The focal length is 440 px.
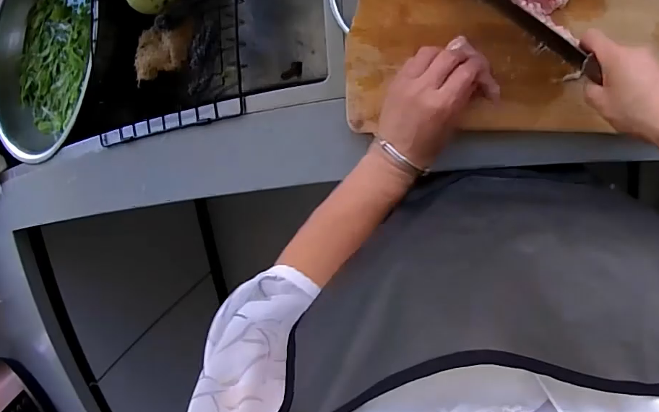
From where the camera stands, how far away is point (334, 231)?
0.38m

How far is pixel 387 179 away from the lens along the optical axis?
0.39m

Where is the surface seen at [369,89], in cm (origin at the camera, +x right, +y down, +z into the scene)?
(3.6, -11.8, 44.4)

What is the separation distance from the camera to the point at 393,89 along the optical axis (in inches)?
15.10

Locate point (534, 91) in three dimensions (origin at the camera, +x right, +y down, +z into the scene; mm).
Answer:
(196, -118, 394)

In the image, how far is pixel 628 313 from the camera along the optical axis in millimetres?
169

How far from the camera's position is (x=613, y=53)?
0.922 feet

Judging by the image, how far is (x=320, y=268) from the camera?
0.37 meters

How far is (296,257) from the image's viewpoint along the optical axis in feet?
1.24

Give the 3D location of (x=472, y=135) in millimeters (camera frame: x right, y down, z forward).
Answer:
(147, -75, 442)

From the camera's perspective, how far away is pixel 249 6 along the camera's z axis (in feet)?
2.37

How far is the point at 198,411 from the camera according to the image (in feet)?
0.78
